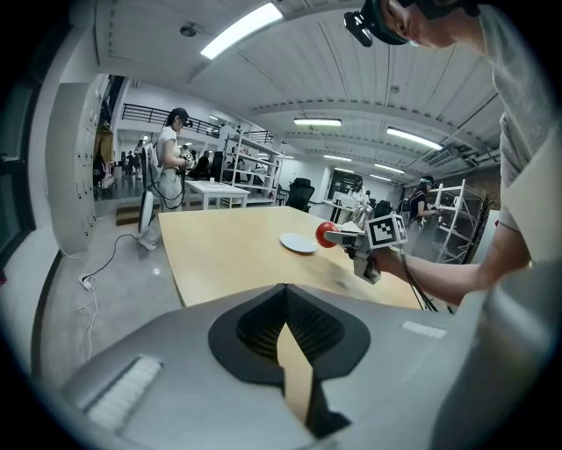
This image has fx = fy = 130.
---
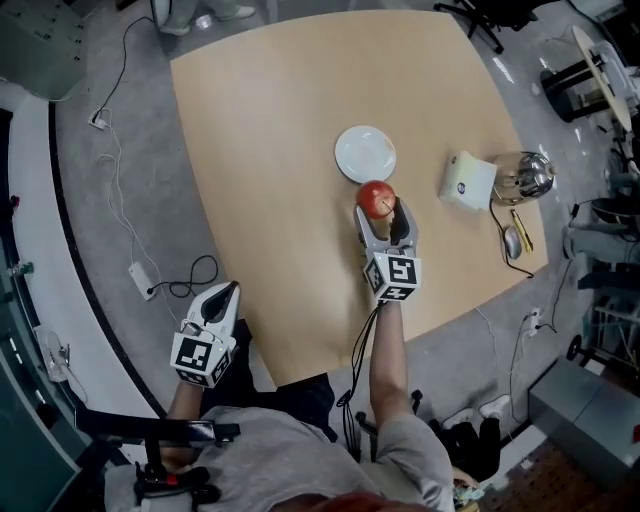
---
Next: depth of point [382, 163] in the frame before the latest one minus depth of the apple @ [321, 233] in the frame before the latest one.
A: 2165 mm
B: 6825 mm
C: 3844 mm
C
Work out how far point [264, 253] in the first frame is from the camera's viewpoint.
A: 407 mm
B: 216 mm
A
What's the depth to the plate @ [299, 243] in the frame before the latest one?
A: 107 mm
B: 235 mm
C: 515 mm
C
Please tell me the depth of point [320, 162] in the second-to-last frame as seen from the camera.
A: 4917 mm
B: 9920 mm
A
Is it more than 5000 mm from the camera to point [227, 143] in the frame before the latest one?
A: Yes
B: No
B
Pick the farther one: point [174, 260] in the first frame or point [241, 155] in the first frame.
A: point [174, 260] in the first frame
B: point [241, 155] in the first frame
B
